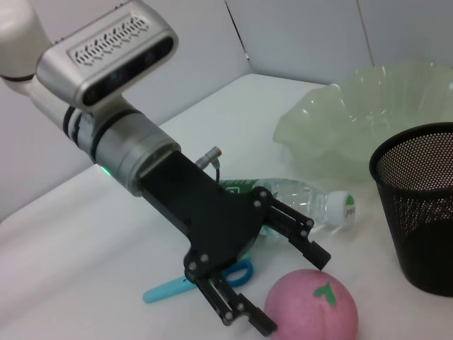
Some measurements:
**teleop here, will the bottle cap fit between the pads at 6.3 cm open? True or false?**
true

